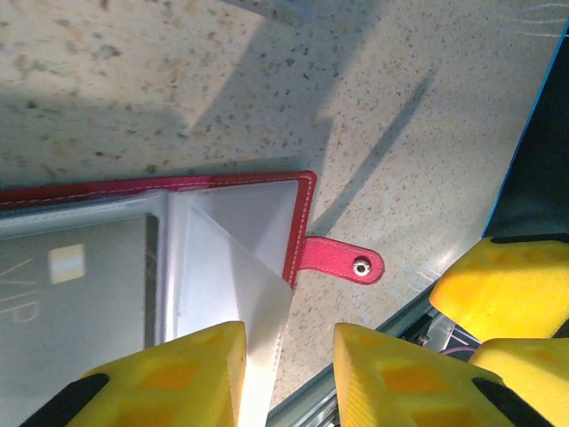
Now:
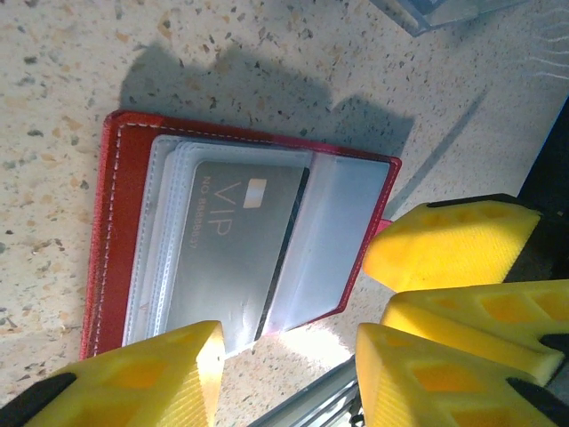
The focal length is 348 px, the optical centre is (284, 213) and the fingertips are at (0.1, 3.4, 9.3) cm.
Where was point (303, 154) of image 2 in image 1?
[141, 200]
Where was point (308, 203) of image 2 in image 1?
[171, 251]
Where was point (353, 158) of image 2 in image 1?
[234, 187]
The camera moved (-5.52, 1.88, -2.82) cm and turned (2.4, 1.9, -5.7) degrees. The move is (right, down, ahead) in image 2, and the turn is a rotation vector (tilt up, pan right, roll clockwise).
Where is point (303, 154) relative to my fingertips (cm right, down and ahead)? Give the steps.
Match in image 1: (141, 200)
Lens distortion: small
Corrected for the turn = (141, 200) rotated by (-2.4, -1.9, 5.7) degrees = (129, 200)
Shift in x = 129 - 303 = -174 px
Pixels from centre = 129 - 284 = -155 px
Depth = (focal length · move right - pixels from centre · move ahead) / shift = (348 · (-5.52) - (-155) · (-2.82)) / (-174) = (-1920.96 - 437.1) / (-174) = -2358.06 / (-174) = 13.6 cm
Right of the camera = (x - centre x) · depth / focal length = (303 - 284) · 13.6 / 348 = 0.7 cm
Down from the camera = (y - centre y) · depth / focal length = (154 - 213) · 13.6 / 348 = -2.3 cm
From the fingertips = (right, down, depth) - fingertips = (0.7, -2.3, 13.6) - (0.1, 3.4, 9.3) = (0.6, -5.7, 4.3) cm
Would the fingertips close on that exact spot? no
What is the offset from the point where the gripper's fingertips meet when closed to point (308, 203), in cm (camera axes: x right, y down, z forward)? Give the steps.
Match in image 1: (171, 251)
Lens distortion: small
Corrected for the turn = (171, 251) rotated by (-2.4, -1.9, 5.7) degrees = (154, 254)
Shift in x = 154 - 308 = -154 px
Pixels from centre = 154 - 284 = -130 px
Depth = (focal length · move right - pixels from centre · move ahead) / shift = (348 · (-5.52) - (-130) · (-2.82)) / (-154) = (-1920.96 - 366.6) / (-154) = -2287.56 / (-154) = 14.9 cm
Right of the camera = (x - centre x) · depth / focal length = (308 - 284) · 14.9 / 348 = 1.0 cm
Down from the camera = (y - centre y) · depth / focal length = (203 - 213) · 14.9 / 348 = -0.4 cm
From the fingertips = (right, down, depth) - fingertips = (1.0, -0.4, 14.9) - (0.1, 3.4, 9.3) = (0.9, -3.8, 5.6) cm
Would the fingertips close on that exact spot? no
